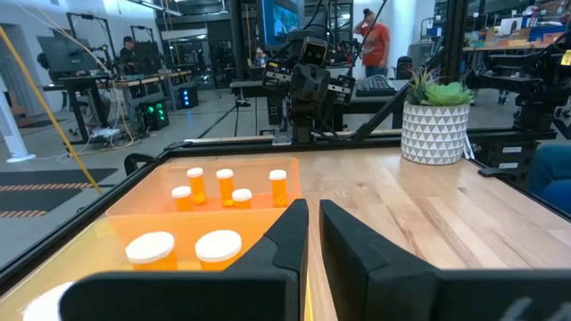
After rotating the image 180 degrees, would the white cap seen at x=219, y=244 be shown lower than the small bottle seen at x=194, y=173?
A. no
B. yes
A. no
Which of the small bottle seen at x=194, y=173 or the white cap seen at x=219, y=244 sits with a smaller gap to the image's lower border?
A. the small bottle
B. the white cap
B. the white cap
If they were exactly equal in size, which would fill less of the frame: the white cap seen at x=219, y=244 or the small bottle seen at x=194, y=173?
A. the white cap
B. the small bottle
B. the small bottle
